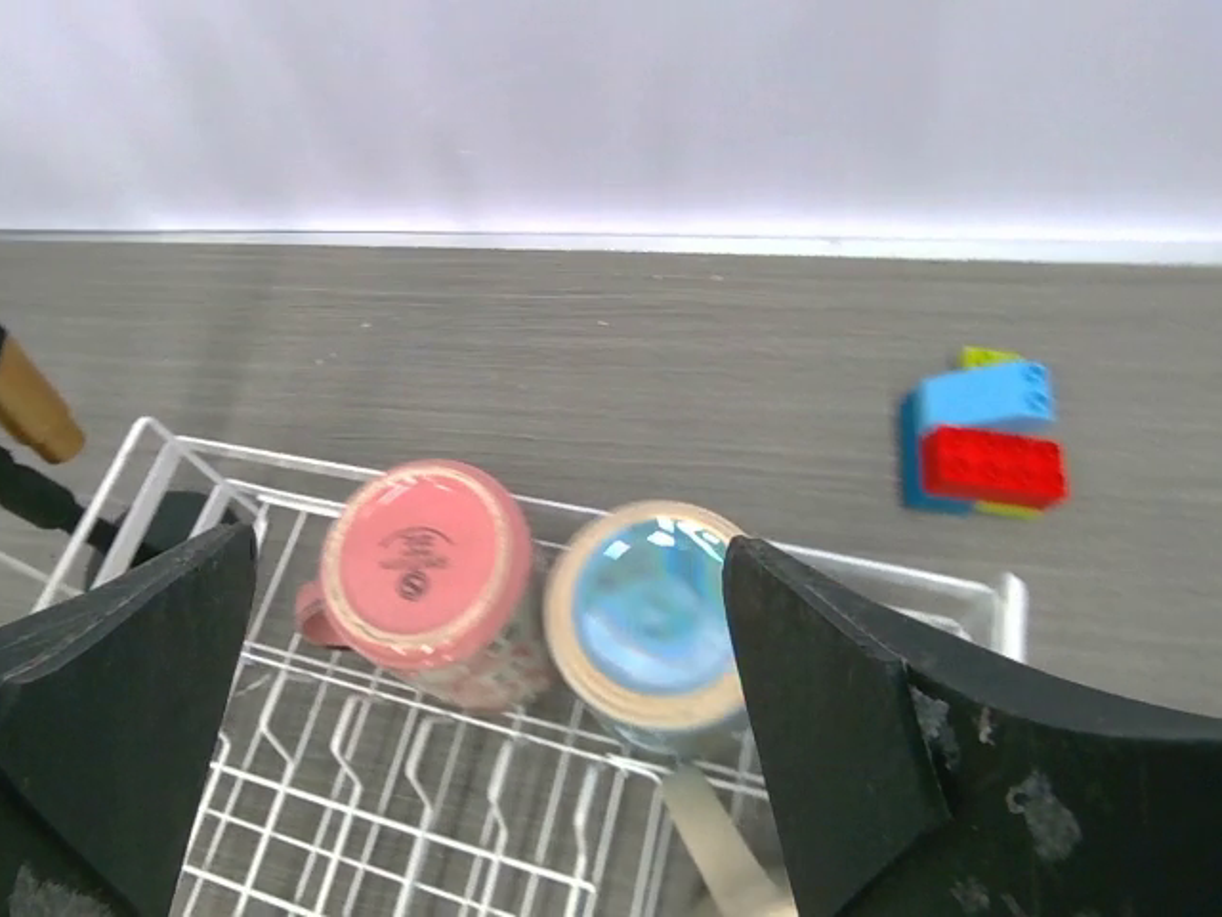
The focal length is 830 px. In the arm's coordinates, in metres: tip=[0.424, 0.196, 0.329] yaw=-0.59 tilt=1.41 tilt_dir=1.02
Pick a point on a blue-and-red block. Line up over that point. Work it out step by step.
Blue-and-red block: pixel (984, 419)
Spot straight below the gripper: (629, 789)
Offset right in the picture ~ 0.193 m
Offset up in the picture ~ 0.164 m
Picture right, in the arm's axes = (cos(yaw), sin(yaw)) = (cos(-0.59), sin(-0.59)) = (0.831, -0.556)
Picture up, in the arm's axes = (-sin(yaw), cos(yaw)) = (0.556, 0.831)
Move = offset right * picture right + offset up * picture up = 0.193 * (0.831, -0.556) + 0.164 * (0.556, 0.831) = (0.252, 0.029) m
Goal = tip + move = (0.424, 0.196) + (0.252, 0.029) = (0.676, 0.225) m
Length of the move = sqrt(0.252**2 + 0.029**2) = 0.254 m
Lined up before the move (within 0.02 m)? 0.254 >= 0.02, so no
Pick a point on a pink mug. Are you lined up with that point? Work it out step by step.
Pink mug: pixel (421, 553)
Spot straight below the gripper: (629, 789)
Offset right in the picture ~ -0.063 m
Offset up in the picture ~ 0.070 m
Picture right, in the arm's axes = (cos(yaw), sin(yaw)) = (cos(-0.59), sin(-0.59)) = (0.831, -0.556)
Picture up, in the arm's axes = (-sin(yaw), cos(yaw)) = (0.556, 0.831)
Move = offset right * picture right + offset up * picture up = -0.063 * (0.831, -0.556) + 0.070 * (0.556, 0.831) = (-0.013, 0.093) m
Goal = tip + move = (0.424, 0.196) + (-0.013, 0.093) = (0.411, 0.289) m
Length of the move = sqrt((-0.013)**2 + 0.093**2) = 0.094 m
Lined up (within 0.02 m)? 0.094 >= 0.02, so no
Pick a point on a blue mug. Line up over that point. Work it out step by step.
Blue mug: pixel (642, 604)
Spot straight below the gripper: (629, 789)
Offset right in the picture ~ 0.021 m
Offset up in the picture ~ 0.043 m
Picture right, in the arm's axes = (cos(yaw), sin(yaw)) = (cos(-0.59), sin(-0.59)) = (0.831, -0.556)
Picture up, in the arm's axes = (-sin(yaw), cos(yaw)) = (0.556, 0.831)
Move = offset right * picture right + offset up * picture up = 0.021 * (0.831, -0.556) + 0.043 * (0.556, 0.831) = (0.041, 0.024) m
Goal = tip + move = (0.424, 0.196) + (0.041, 0.024) = (0.465, 0.220) m
Length of the move = sqrt(0.041**2 + 0.024**2) = 0.048 m
Lined up before the move (within 0.02 m)? 0.048 >= 0.02, so no
